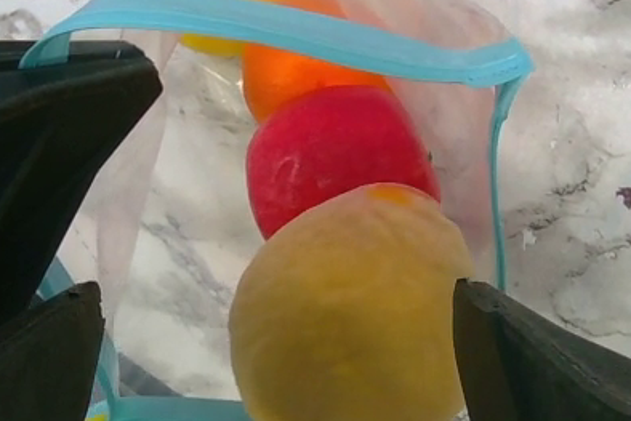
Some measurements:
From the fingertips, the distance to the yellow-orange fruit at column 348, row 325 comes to 1.9 centimetres.
